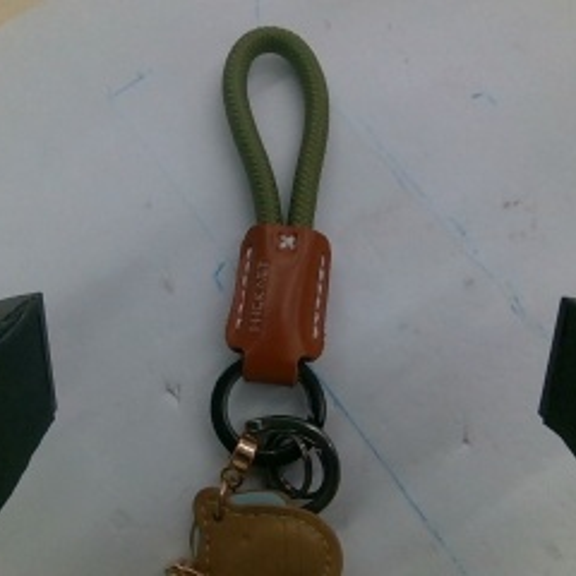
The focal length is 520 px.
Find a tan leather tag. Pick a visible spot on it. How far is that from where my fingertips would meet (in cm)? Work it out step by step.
Where the fingertips would meet: at (289, 322), depth ≈ 11.4 cm
Tan leather tag: at (282, 286), depth ≈ 12.7 cm
Forward = object depth - fingertip depth = 12.7 - 11.4 = 1.3 cm
Right of the fingertips ≈ -0.1 cm
Down from the fingertips ≈ -0.8 cm
Total distance = √(forward² + right² + down²) = √(1.3² + (-0.1)² + (-0.8)²) = 1.5 cm
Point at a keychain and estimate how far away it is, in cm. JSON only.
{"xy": [260, 531], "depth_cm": 11.6}
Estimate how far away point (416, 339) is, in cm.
13.6
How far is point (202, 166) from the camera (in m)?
0.154
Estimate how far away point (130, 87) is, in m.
0.163
